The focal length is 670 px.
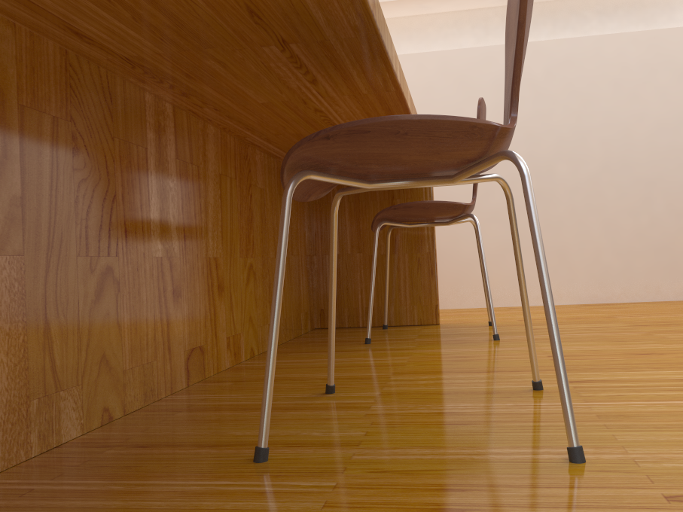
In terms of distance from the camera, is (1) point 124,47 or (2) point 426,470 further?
(1) point 124,47

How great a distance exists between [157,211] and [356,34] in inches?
20.2

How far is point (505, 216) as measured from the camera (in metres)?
3.05

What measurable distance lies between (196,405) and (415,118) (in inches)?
25.5

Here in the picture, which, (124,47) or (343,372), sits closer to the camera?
(124,47)

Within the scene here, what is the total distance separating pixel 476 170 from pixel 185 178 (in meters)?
0.70

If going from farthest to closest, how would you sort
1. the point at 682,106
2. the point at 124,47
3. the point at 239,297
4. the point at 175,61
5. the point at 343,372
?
the point at 682,106 > the point at 239,297 > the point at 343,372 > the point at 175,61 > the point at 124,47

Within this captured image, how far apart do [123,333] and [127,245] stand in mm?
145

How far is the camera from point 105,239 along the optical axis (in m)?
1.06

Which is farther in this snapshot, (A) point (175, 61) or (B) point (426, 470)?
(A) point (175, 61)

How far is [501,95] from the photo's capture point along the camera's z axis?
305 cm

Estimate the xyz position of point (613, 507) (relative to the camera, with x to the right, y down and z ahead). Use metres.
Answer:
(0.24, 0.22, 0.59)

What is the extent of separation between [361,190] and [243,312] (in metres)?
0.76

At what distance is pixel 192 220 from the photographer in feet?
4.57

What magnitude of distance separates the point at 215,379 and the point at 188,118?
548 mm

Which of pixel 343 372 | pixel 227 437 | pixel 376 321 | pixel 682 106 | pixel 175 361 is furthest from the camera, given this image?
pixel 682 106

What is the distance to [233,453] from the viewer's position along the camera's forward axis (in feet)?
2.72

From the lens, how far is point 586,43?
118 inches

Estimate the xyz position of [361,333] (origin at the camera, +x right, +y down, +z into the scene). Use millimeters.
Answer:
(67, 254, 2201)

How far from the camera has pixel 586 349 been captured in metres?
1.56

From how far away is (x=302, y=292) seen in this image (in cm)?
227

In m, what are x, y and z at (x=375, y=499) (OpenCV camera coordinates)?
(0.03, 0.23, 0.64)

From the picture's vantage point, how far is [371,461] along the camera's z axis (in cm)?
77
